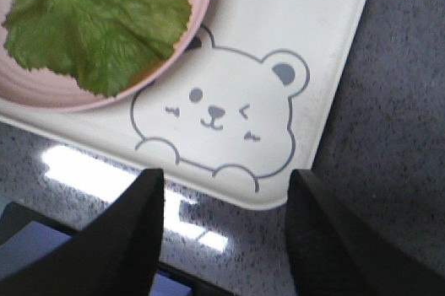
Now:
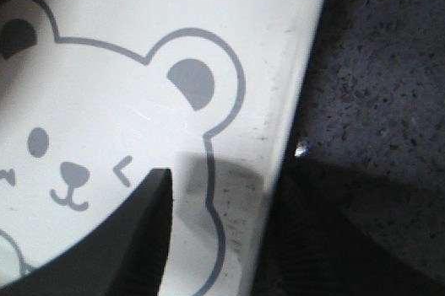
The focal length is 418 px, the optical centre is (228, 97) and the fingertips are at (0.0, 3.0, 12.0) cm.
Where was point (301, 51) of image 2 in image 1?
[340, 64]
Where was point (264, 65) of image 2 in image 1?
[320, 69]
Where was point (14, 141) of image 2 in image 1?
[181, 94]
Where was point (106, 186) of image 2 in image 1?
[234, 118]
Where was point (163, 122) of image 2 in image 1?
[267, 90]
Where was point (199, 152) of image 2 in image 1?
[285, 104]
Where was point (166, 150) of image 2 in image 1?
[268, 102]
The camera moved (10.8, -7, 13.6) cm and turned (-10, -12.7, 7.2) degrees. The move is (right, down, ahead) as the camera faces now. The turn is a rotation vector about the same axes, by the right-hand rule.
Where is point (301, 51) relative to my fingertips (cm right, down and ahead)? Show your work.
Match in image 1: (340, 64)
Lens distortion: small
Without the rotation = (340, 64) rotated by (10, 12.7, -7.2) degrees = (443, -40)
Shift in x = 443 - 301 = 142 px
Pixels from centre = 443 - 228 = 215 px
Depth = (focal length * move right - pixels from centre * move ahead) / shift = (418 * 10.8 - 215 * 13.6) / 142 = (4514.4 - 2924) / 142 = 1590.4 / 142 = 11.2 cm
Right of the camera = (x - centre x) * depth / focal length = (301 - 228) * 11.2 / 418 = 2.0 cm
Down from the camera = (y - centre y) * depth / focal length = (51 - 97) * 11.2 / 418 = -1.2 cm
Offset = (right, down, depth) - fingertips = (2.0, -1.2, 11.2) - (0.0, 3.0, 12.0) = (2.0, -4.2, -0.8) cm
Would the fingertips close on that exact spot? no
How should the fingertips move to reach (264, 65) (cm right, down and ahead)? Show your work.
Match in image 1: (320, 69)
Lens distortion: small
Without the rotation = (320, 69) rotated by (10, 12.7, -7.2) degrees = (419, -30)
Shift in x = 419 - 264 = 155 px
Pixels from centre = 419 - 228 = 191 px
Depth = (focal length * move right - pixels from centre * move ahead) / shift = (418 * 10.8 - 191 * 13.6) / 155 = (4514.4 - 2597.6) / 155 = 1916.8 / 155 = 12.4 cm
Right of the camera = (x - centre x) * depth / focal length = (264 - 228) * 12.4 / 418 = 1.1 cm
Down from the camera = (y - centre y) * depth / focal length = (65 - 97) * 12.4 / 418 = -0.9 cm
Offset = (right, down, depth) - fingertips = (1.1, -0.9, 12.4) - (0.0, 3.0, 12.0) = (1.1, -3.9, 0.4) cm
Would the fingertips close on that exact spot? no
